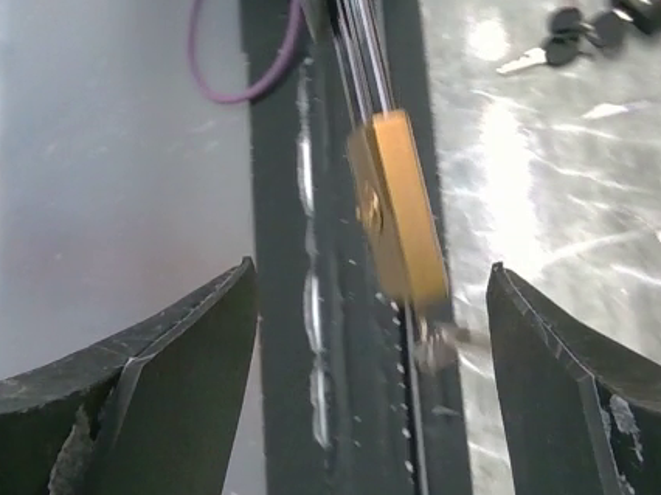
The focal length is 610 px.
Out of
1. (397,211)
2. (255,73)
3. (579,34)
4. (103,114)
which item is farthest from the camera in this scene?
(103,114)

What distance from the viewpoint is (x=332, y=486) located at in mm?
422

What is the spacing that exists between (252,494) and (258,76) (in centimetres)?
32.5

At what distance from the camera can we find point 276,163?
48.8 cm

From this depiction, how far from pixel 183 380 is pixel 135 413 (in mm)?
17

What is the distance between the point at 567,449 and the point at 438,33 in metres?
0.40

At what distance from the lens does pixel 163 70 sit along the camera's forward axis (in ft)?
1.89

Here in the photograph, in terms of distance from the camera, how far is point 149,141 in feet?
1.87

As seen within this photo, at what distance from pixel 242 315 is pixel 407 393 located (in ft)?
0.95

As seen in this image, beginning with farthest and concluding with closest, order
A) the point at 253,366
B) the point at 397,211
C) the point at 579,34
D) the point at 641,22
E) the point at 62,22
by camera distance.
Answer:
1. the point at 62,22
2. the point at 253,366
3. the point at 579,34
4. the point at 641,22
5. the point at 397,211

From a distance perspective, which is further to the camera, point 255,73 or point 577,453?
point 255,73

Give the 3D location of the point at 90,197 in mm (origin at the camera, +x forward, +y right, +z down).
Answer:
(603, -227, -48)

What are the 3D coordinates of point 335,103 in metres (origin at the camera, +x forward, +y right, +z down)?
(0.468, 0.004, -0.112)

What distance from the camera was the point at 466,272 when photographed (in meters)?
0.40

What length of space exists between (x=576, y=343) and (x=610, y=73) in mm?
328

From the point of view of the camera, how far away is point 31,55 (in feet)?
2.29

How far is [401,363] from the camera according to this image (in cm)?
41.2

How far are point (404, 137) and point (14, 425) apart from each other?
10.8cm

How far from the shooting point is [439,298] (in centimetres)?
14.9

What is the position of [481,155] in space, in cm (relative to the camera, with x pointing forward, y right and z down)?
(40.2, 10.2, -6.2)

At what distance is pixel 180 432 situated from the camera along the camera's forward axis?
0.337ft

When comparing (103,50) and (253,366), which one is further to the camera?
(103,50)

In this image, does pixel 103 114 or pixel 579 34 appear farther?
pixel 103 114
